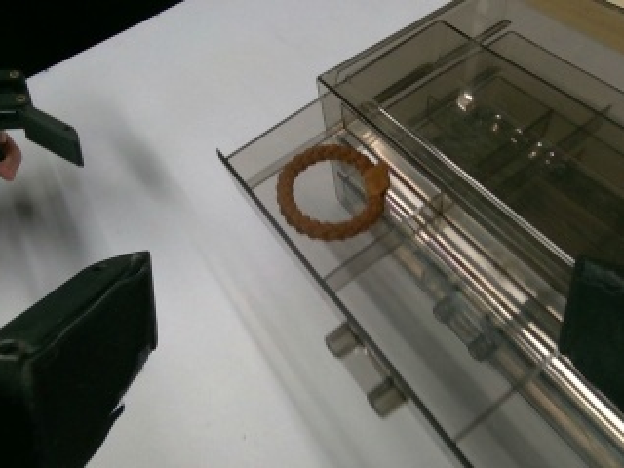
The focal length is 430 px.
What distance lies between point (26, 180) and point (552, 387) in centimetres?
40.6

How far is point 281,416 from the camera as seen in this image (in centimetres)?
22.6

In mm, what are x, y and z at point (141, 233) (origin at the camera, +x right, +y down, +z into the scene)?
(-124, -1, 307)

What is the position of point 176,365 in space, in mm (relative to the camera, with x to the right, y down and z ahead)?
(-80, 78, 251)

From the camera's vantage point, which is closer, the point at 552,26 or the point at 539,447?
the point at 539,447

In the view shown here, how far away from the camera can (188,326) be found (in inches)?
10.35

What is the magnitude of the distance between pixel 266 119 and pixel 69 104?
0.665 feet

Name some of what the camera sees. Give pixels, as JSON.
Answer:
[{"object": "drawer", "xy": [359, 283]}]

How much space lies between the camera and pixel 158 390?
0.245 metres

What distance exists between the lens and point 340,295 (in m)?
0.256

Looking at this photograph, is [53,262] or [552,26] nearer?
[552,26]

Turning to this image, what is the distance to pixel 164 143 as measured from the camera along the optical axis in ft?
1.153

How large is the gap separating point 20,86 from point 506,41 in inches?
12.04

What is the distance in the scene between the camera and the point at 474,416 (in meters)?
0.210

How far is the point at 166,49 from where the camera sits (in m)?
0.419

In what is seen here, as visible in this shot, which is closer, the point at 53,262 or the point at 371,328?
the point at 371,328

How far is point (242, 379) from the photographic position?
240mm

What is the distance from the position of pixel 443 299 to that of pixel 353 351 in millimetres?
92
